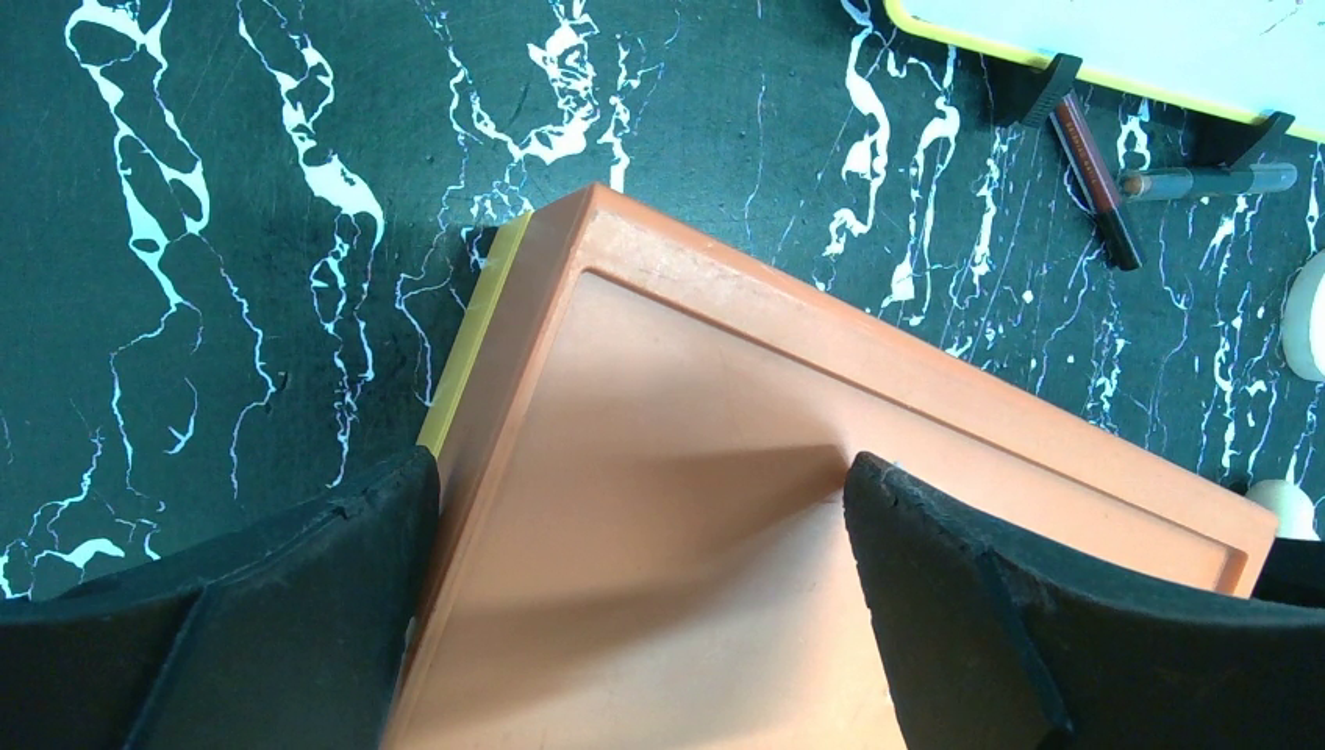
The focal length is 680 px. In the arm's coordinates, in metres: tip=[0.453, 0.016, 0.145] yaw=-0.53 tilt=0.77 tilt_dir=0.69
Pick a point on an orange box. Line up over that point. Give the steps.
Orange box: at (669, 389)
Where the gripper would land: (639, 462)
Error right in the image ≈ 0.001 m
Error up in the image ≈ 0.019 m
Image right, in the arm's axes = (cos(yaw), sin(yaw)) = (cos(-0.53), sin(-0.53)) = (0.863, -0.506)
Image up, in the arm's axes = (-sin(yaw), cos(yaw)) = (0.506, 0.863)
Move = error right * image right + error up * image up = 0.001 * (0.863, -0.506) + 0.019 * (0.506, 0.863) = (0.010, 0.016) m
Goal = tip + move = (0.453, 0.016) + (0.010, 0.016) = (0.463, 0.032) m
Length of the move = sqrt(0.010^2 + 0.016^2) = 0.019 m
Lined up to begin with (within 0.02 m)? 0.019 < 0.02, so yes
